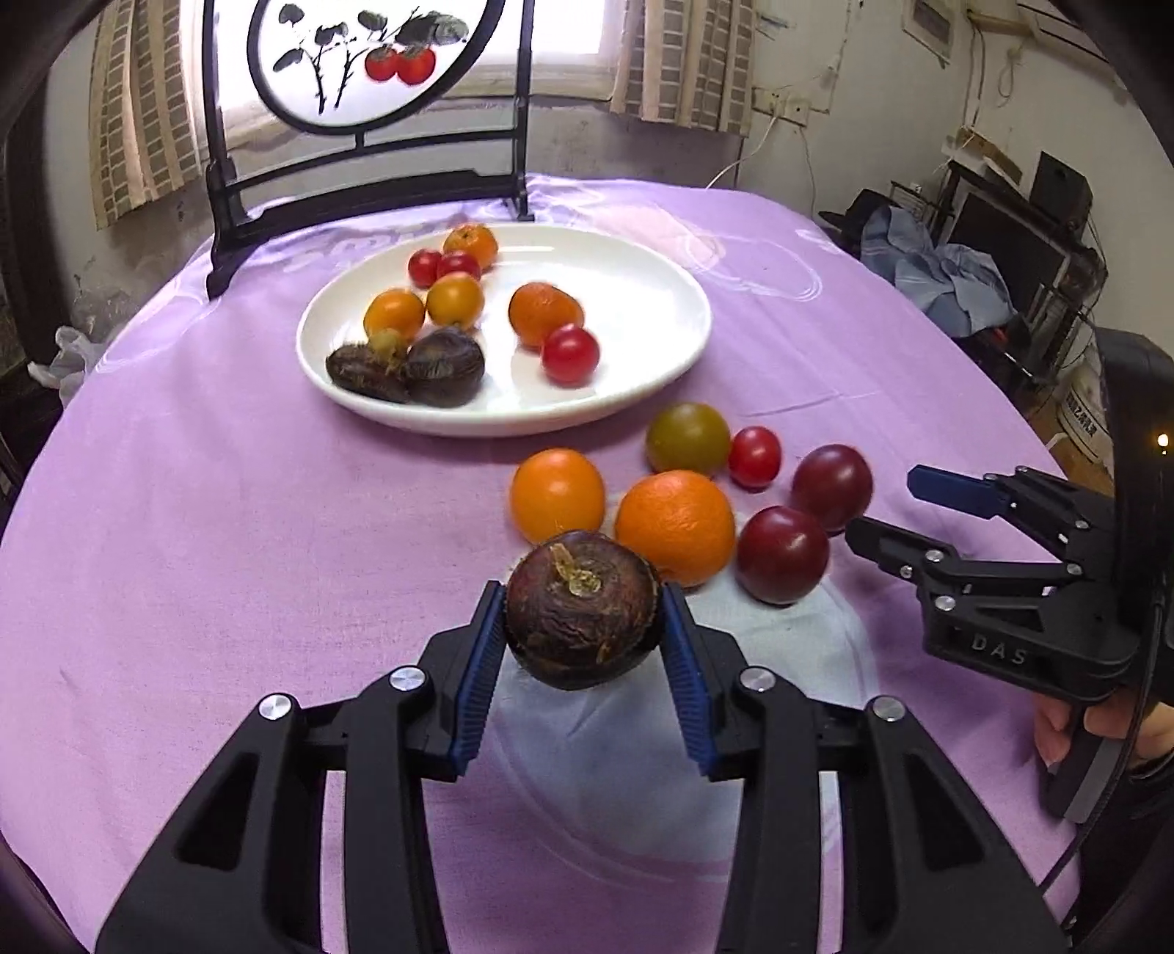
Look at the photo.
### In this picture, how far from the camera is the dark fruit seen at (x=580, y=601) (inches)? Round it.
About 4 inches.

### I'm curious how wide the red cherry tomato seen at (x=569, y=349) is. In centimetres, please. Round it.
Around 3 centimetres across.

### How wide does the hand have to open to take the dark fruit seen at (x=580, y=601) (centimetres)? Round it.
About 4 centimetres.

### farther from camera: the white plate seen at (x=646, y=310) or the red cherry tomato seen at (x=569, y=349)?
That would be the white plate.

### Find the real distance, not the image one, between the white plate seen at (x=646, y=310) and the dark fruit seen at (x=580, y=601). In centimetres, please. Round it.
24 centimetres or so.

